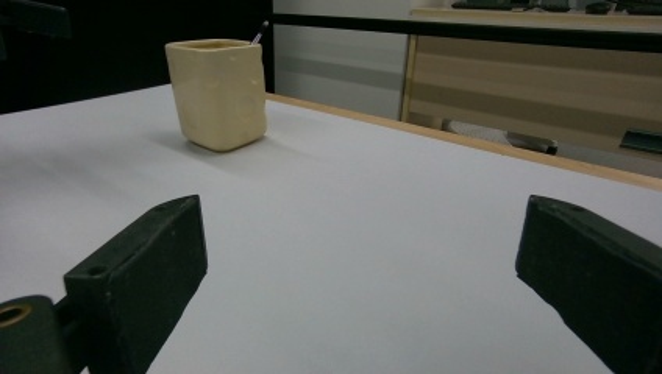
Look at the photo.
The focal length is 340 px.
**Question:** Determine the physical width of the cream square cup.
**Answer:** 9.7 centimeters

